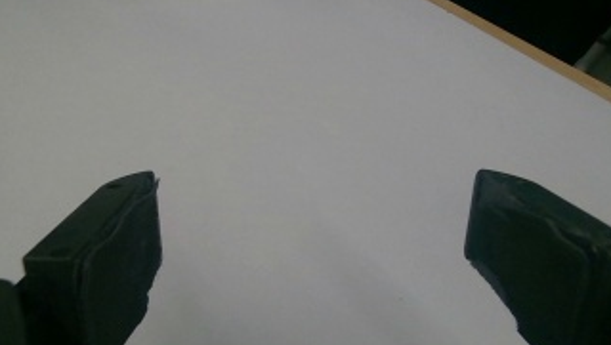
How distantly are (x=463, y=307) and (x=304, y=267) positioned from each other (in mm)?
70

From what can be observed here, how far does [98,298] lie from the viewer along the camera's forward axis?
64 millimetres

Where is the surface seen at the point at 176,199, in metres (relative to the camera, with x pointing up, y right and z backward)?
(-0.012, -0.058, -0.182)

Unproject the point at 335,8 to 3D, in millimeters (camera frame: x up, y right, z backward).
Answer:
(148, 26, -373)

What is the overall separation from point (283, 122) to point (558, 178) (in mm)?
176

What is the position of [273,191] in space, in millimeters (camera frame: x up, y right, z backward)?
(-9, -15, -200)

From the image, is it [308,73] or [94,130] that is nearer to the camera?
[94,130]

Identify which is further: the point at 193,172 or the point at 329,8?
the point at 329,8

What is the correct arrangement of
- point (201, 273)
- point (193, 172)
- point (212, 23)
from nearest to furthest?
point (201, 273) → point (193, 172) → point (212, 23)

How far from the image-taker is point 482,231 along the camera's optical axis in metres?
0.092

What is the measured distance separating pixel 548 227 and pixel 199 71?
22.2cm

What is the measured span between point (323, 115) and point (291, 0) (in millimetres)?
162

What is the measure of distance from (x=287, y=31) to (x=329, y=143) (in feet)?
0.418

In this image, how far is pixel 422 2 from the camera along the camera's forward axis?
0.438m

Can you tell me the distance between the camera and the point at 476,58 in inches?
14.57

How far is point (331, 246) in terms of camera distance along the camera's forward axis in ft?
0.610

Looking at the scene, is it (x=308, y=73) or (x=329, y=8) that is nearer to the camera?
(x=308, y=73)

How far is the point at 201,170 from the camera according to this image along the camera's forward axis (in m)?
0.197

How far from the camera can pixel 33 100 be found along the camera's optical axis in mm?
200

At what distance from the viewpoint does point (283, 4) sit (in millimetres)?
353

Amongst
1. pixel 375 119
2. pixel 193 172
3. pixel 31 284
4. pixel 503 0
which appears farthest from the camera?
pixel 503 0

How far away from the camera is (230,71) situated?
26.3cm

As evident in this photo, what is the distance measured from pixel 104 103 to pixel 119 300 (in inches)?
6.67
